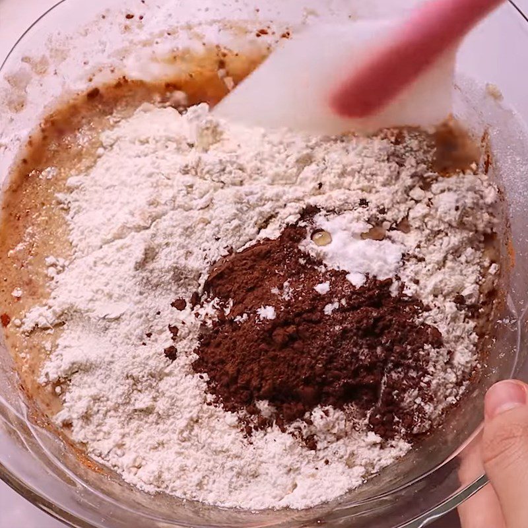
Estimate depth: the white spatula head. Answer in centimetres. Leave out the unit.
32.7
What's the distance to the cocoa powder mound near (310, 339) from the camera position, in centimetres? Leave out the unit.
28.7
depth from camera for the spot at pixel (99, 445)
Answer in centimetres. Leave out the unit.
29.8
